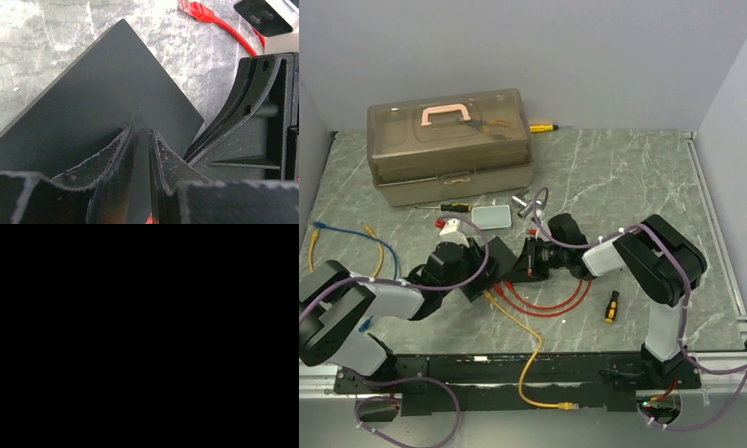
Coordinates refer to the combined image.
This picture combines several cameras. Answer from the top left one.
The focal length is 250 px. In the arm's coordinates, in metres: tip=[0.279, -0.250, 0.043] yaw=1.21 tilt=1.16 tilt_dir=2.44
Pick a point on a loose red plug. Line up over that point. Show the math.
Loose red plug: at (190, 8)
Going straight down, the gripper lands at: (133, 133)
Gap right in the image: about 0.072 m
Gap up in the image: about 0.119 m
Image right, in the arm's axes = (cos(yaw), sin(yaw)) = (cos(1.21), sin(1.21)) = (0.353, 0.936)
Image up, in the arm's axes = (-sin(yaw), cos(yaw)) = (-0.936, 0.353)
Move = gap right * image right + gap up * image up = 0.072 * (0.353, 0.936) + 0.119 * (-0.936, 0.353) = (-0.086, 0.109) m
Target = tip + move = (0.279, -0.250) + (-0.086, 0.109) = (0.193, -0.141) m
Distance to move = sqrt((-0.086)^2 + 0.109^2) = 0.139 m
Lined up before the move (within 0.02 m)? 0.139 >= 0.02, so no
